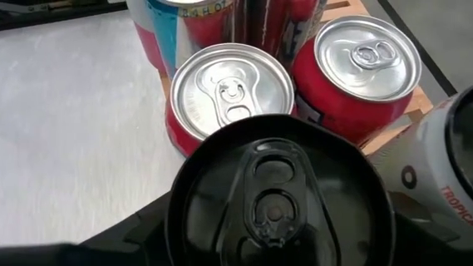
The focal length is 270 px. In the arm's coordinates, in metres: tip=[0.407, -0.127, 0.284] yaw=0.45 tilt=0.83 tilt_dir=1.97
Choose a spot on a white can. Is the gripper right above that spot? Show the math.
White can: at (471, 174)
Going straight down, the gripper lands at: (272, 195)
Error right in the image ≈ 0.055 m
Error up in the image ≈ -0.003 m
Image right, in the arm's axes = (cos(yaw), sin(yaw)) = (cos(0.45), sin(0.45)) = (0.900, 0.435)
Image up, in the arm's axes = (-sin(yaw), cos(yaw)) = (-0.435, 0.900)
Move = error right · image right + error up · image up = 0.055 · (0.900, 0.435) + (-0.003) · (-0.435, 0.900) = (0.051, 0.021) m
Target = tip + move = (0.407, -0.127) + (0.051, 0.021) = (0.458, -0.106) m
Distance to move = √(0.051² + 0.021²) = 0.055 m
Lined up (within 0.02 m)? 0.055 ≥ 0.02, so no
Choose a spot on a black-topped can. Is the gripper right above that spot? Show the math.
Black-topped can: at (278, 208)
Going straight down, the gripper lands at: (272, 195)
Error right in the image ≈ -0.003 m
Error up in the image ≈ -0.014 m
Image right, in the arm's axes = (cos(yaw), sin(yaw)) = (cos(0.45), sin(0.45)) = (0.900, 0.435)
Image up, in the arm's axes = (-sin(yaw), cos(yaw)) = (-0.435, 0.900)
Move = error right · image right + error up · image up = -0.003 · (0.900, 0.435) + (-0.014) · (-0.435, 0.900) = (0.003, -0.014) m
Target = tip + move = (0.407, -0.127) + (0.003, -0.014) = (0.410, -0.141) m
Distance to move = √(0.003² + (-0.014)²) = 0.014 m
Lined up (within 0.02 m)? 0.014 < 0.02, so yes
